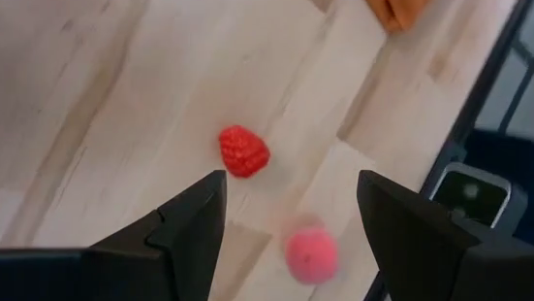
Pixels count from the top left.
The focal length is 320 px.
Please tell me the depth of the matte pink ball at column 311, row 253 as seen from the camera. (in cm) 18.0 cm
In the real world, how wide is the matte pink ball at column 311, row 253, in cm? 3.0 cm
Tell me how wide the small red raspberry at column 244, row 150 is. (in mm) 21 mm
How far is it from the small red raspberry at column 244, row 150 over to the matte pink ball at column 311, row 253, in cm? 7.5 cm
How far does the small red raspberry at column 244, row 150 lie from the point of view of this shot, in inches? 6.1 in
